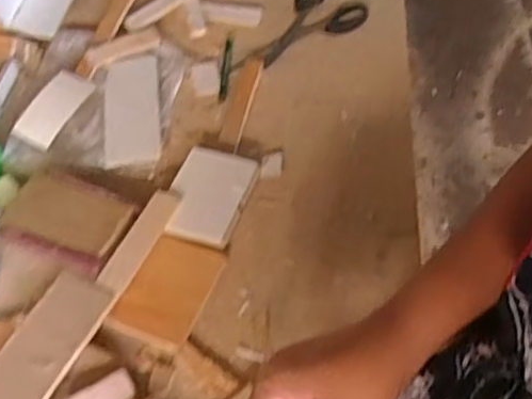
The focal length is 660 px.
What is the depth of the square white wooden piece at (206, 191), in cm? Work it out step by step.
Edge pixels: (222, 152), (195, 242)
Actual span ≈ 8.1 cm
Apparent span = √((222 − 195)² + (242 − 152)²) = 94 px
Distance = focal length × actual span / apparent span = 660 × 8.1 / 94 = 56.9 cm
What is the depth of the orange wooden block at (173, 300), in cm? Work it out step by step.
Edge pixels: (192, 242), (140, 340)
Actual span ≈ 8.8 cm
Apparent span = √((192 − 140)² + (340 − 242)²) = 111 px
Distance = focal length × actual span / apparent span = 660 × 8.8 / 111 = 52.3 cm
